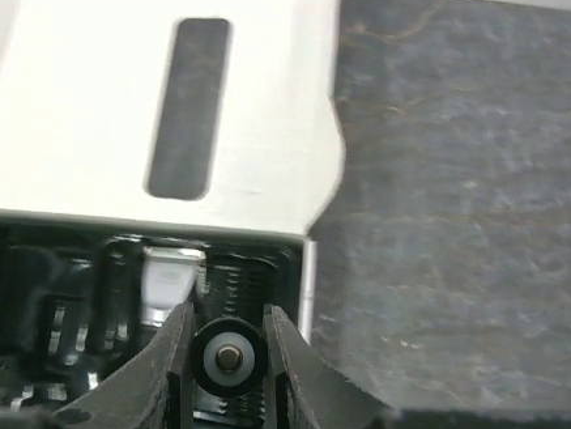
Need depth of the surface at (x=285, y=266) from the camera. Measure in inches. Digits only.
13.5
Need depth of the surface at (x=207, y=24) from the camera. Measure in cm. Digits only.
45.8
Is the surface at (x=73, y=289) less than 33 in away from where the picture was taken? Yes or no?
yes
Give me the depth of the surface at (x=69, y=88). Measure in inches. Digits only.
15.2
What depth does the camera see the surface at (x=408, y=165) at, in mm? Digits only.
414
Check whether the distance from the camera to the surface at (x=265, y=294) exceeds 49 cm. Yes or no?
no
